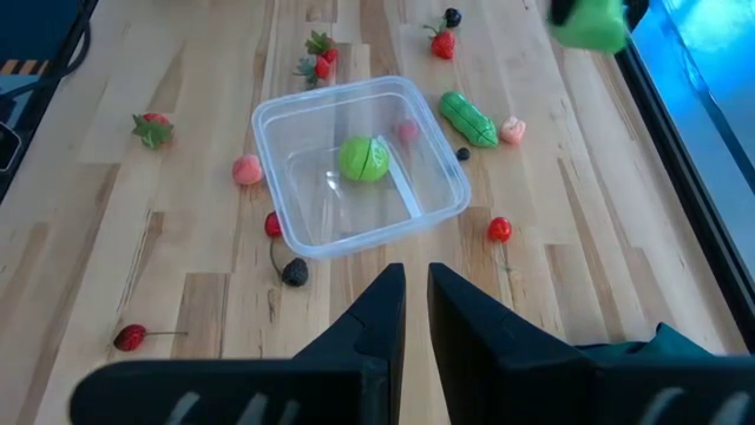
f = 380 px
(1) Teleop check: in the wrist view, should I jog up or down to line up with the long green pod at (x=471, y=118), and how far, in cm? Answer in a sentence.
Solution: The up/down offset of the long green pod at (x=471, y=118) from the tool axis, in the gripper's frame, is 0.3 cm up.
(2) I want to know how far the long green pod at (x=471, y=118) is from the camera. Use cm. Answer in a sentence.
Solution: The camera sees the long green pod at (x=471, y=118) at a depth of 44.8 cm.
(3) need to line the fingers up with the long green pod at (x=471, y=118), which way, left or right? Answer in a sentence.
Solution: To line up with the long green pod at (x=471, y=118), the gripper must shift right.
